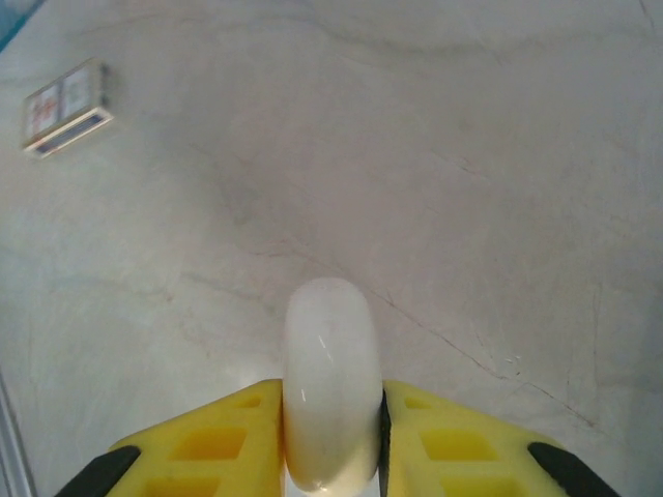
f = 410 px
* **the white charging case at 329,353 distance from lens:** 79 millimeters
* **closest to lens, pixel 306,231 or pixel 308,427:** pixel 308,427
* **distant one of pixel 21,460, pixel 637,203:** pixel 21,460
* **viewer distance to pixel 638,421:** 157 millimeters
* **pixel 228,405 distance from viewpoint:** 78 millimeters
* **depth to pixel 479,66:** 226 millimeters
